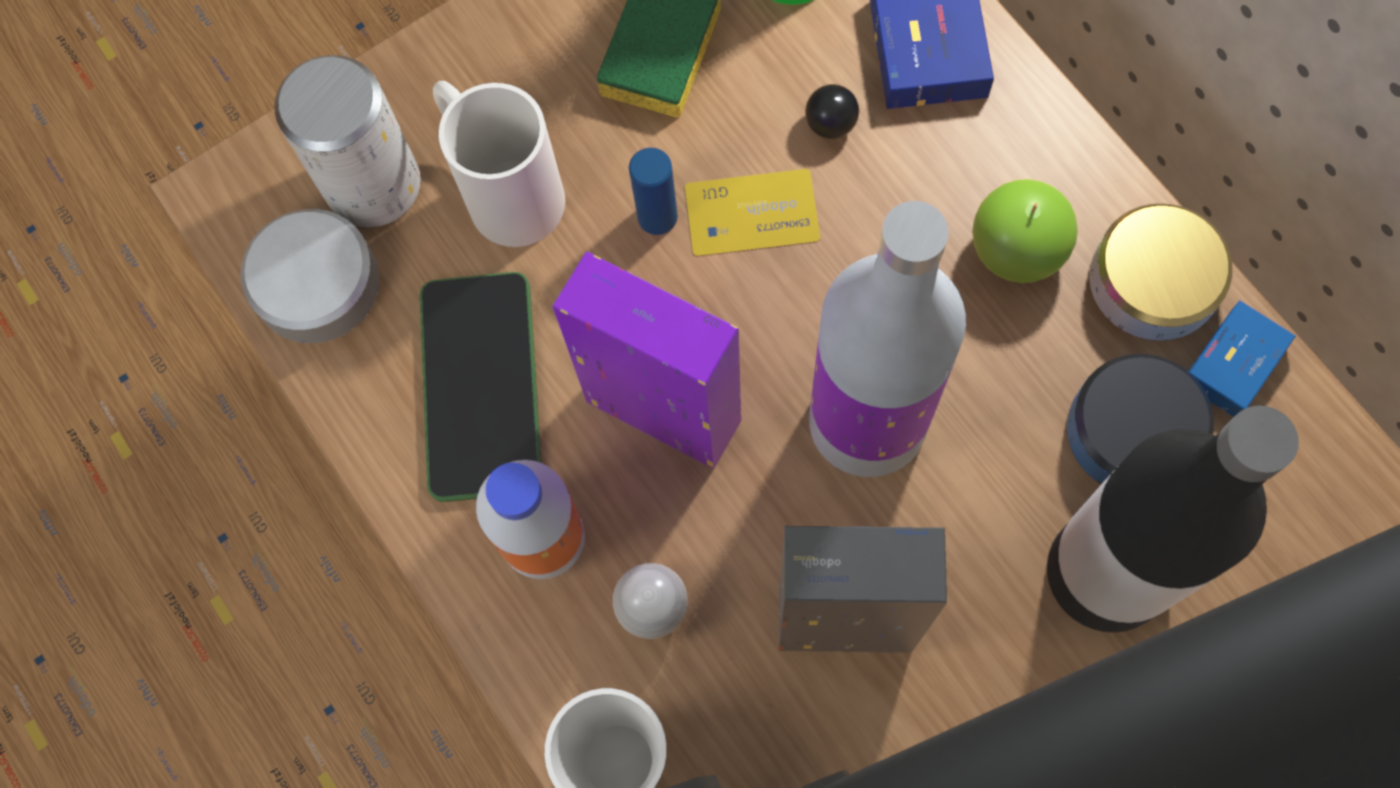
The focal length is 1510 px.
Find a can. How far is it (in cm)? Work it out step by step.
Position in the image: (348, 139)
Endpoints: (303, 164), (395, 118)
Apparent span = √((395 − 303)² + (164 − 118)²) = 103 px
Physical span ≈ 6.3 cm
Distance from the camera = focal length × physical span ÷ apparent span = 1510 × 6.3 ÷ 103 = 92.4 cm
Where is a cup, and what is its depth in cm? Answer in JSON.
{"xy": [605, 742], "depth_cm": 91.5}
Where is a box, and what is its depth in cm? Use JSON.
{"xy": [652, 358], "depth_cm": 80.8}
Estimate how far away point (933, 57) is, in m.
1.02
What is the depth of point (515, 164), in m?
1.03
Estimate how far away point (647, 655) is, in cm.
93.4
